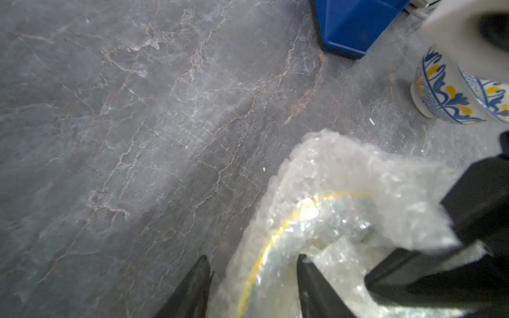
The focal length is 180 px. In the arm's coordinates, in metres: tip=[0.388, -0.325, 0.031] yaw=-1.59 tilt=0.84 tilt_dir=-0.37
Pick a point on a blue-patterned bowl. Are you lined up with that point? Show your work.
Blue-patterned bowl: pixel (453, 96)
Going straight down, the gripper lands at: (241, 254)
Offset right in the image ≈ 0.215 m
Offset up in the image ≈ 0.134 m
Image right, in the arm's axes = (cos(yaw), sin(yaw)) = (cos(-1.59), sin(-1.59)) = (-0.019, -1.000)
Image up, in the arm's axes = (-sin(yaw), cos(yaw)) = (1.000, -0.019)
Move = offset right × image right + offset up × image up = 0.215 × (-0.019, -1.000) + 0.134 × (1.000, -0.019) = (0.130, -0.218) m
Goal = tip + move = (0.388, -0.325) + (0.130, -0.218) = (0.518, -0.543) m
Length of the move = √(0.130² + (-0.218)²) = 0.254 m
Lined up (within 0.02 m)? 0.254 ≥ 0.02, so no
